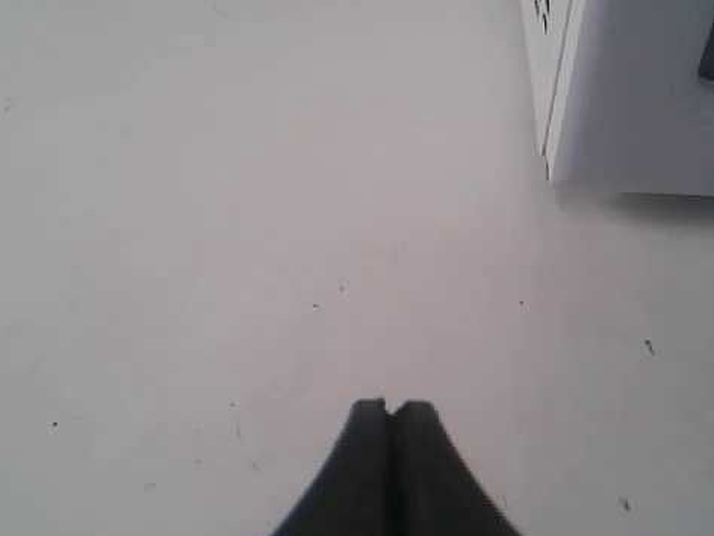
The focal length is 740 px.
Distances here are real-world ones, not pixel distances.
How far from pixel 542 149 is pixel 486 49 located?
0.150m

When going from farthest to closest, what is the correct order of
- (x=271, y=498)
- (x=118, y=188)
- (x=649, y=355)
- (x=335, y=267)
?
(x=118, y=188)
(x=335, y=267)
(x=649, y=355)
(x=271, y=498)

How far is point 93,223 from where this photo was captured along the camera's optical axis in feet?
1.193

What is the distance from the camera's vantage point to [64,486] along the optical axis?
25.6 centimetres

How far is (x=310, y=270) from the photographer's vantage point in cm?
33.7

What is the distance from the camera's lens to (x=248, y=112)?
44.0cm

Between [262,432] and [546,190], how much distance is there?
19.9 cm

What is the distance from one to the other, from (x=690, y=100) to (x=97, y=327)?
26.5 centimetres

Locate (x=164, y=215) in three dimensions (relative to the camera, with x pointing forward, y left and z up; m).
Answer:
(0.368, 0.094, 0.026)

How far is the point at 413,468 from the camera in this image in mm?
93

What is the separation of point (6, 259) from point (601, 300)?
26.6 centimetres

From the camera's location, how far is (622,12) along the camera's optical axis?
0.935 feet

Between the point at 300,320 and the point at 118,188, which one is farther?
the point at 118,188

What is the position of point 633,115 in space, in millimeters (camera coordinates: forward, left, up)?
(318, -119, 66)

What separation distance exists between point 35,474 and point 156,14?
0.383m

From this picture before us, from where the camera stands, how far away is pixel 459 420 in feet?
0.900

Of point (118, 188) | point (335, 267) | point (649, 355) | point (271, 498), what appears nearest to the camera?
point (271, 498)

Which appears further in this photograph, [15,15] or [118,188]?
[15,15]

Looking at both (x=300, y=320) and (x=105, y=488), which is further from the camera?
(x=300, y=320)

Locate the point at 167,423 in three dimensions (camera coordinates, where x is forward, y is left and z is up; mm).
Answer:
(274, 69, -56)

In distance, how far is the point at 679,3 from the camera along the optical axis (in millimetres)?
281

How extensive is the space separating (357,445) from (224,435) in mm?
181

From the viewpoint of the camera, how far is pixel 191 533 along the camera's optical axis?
0.794ft
